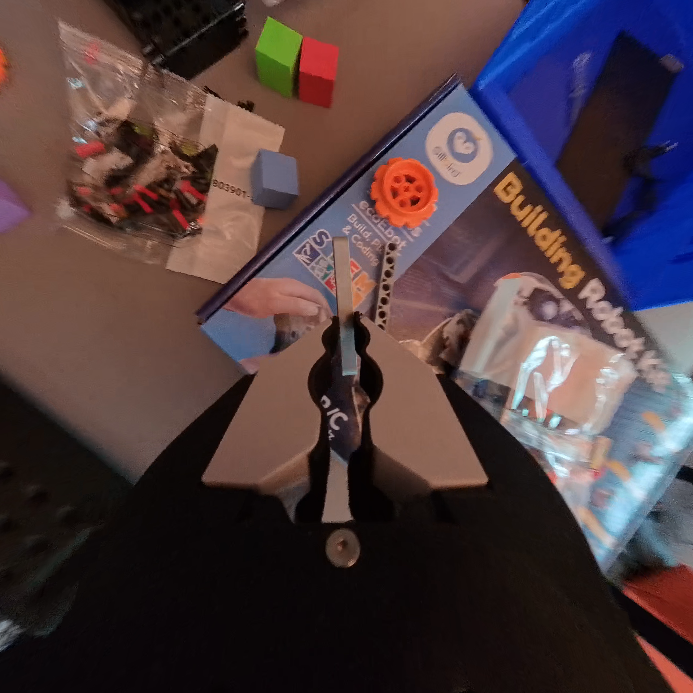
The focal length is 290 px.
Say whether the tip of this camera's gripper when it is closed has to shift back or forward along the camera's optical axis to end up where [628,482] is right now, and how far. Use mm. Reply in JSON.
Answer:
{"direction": "forward", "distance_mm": 61}

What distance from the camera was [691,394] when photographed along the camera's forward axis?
0.743 feet

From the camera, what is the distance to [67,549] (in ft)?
0.583

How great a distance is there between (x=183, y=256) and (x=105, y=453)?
5.72 inches

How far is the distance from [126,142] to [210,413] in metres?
0.218

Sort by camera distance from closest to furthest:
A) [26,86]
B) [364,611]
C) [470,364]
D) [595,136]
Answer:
[364,611]
[470,364]
[26,86]
[595,136]

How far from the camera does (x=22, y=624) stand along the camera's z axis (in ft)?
0.572

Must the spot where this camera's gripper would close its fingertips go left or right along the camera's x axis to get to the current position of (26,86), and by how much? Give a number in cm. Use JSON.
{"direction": "left", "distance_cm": 20.8}

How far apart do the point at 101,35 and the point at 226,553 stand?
0.321 m

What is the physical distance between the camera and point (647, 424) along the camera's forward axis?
0.216 metres

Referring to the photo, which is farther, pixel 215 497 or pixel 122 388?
pixel 122 388

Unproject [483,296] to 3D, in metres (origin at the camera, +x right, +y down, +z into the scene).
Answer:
(0.089, -0.033, 0.189)

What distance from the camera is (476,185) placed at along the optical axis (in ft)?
0.620

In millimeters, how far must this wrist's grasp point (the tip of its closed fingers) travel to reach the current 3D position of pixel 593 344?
150

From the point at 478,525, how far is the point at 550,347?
0.468ft

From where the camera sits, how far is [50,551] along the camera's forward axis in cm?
17.6

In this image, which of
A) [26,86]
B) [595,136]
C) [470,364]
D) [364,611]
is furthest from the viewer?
[595,136]

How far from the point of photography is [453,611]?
0.043 m

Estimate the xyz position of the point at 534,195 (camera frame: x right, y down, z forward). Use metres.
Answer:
(0.128, -0.103, 0.198)

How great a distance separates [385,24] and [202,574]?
0.355 m

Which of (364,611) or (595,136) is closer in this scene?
(364,611)

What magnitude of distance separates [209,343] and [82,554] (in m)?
0.150

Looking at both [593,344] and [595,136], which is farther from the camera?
[595,136]

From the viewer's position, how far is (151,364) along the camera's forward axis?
0.204 meters

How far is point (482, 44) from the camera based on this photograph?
0.824ft

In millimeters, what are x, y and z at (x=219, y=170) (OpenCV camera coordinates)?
(-89, -123, 203)

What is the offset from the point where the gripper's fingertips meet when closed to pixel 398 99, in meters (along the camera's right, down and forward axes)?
(0.042, -0.187, 0.085)
